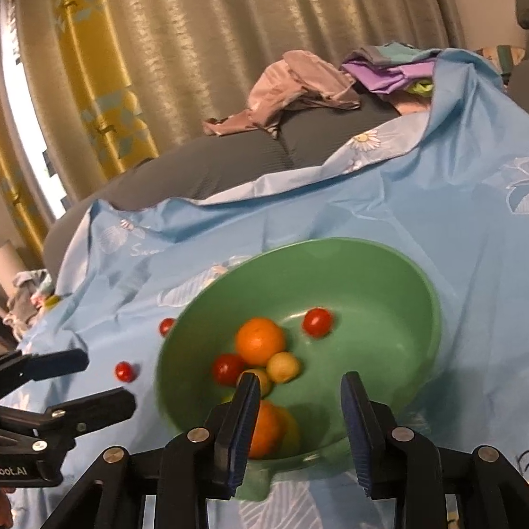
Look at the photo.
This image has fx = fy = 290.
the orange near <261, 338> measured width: 43 mm.
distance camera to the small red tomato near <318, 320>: 260 mm.
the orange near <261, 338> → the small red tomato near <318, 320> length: 53 mm.
